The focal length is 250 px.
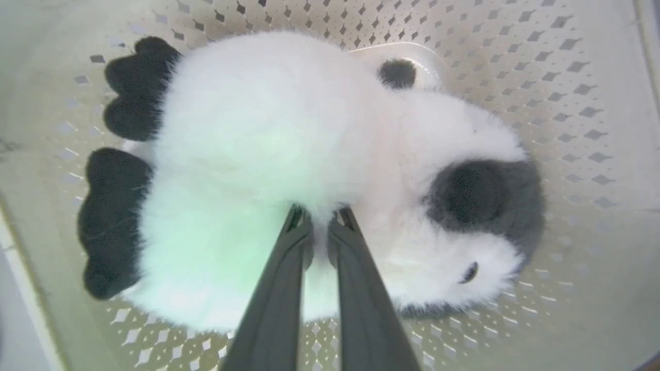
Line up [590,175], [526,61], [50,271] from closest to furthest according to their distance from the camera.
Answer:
[50,271] < [590,175] < [526,61]

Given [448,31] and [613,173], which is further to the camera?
[448,31]

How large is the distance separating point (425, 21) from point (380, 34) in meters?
0.04

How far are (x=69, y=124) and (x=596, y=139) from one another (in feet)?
0.94

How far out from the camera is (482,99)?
20.3 cm

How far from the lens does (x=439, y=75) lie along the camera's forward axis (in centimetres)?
22.9

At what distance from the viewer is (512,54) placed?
16.9 centimetres

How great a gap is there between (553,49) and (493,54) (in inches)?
1.76

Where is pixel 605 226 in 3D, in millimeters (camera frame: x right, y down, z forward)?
(142, 16, 124)

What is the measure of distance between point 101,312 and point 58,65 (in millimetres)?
130

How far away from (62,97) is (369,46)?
219mm

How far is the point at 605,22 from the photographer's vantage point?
116 mm

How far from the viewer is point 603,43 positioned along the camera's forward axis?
0.12m

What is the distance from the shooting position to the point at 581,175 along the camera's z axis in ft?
0.46

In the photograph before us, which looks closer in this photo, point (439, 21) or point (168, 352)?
point (168, 352)

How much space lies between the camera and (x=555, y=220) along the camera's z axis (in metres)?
0.15

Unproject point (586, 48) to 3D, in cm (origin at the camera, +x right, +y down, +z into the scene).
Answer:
(13.7, -7.9, 12.7)

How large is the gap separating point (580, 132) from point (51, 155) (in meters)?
0.28

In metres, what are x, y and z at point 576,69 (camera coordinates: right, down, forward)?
(0.138, -0.071, 0.135)

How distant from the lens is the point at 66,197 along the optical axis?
0.13 metres

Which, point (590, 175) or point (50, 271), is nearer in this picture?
point (50, 271)

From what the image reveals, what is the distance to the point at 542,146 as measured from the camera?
0.16 m

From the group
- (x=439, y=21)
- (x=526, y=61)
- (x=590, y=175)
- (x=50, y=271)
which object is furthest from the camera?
(x=439, y=21)
